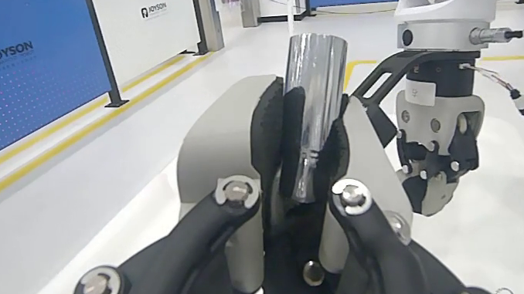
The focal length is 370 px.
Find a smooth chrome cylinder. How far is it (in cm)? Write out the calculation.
Location: (314, 70)
Endpoints: (298, 201), (320, 34)
Size in pixels = √((320 - 298)² + (201 - 34)²) = 168 px
Real size ≈ 5.1 cm
Distance from the camera = focal length · real size / size in pixels = 370 · 5.1 / 168 = 11.2 cm
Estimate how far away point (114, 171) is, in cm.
195.9
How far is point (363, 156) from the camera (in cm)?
10.3
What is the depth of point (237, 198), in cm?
8.0
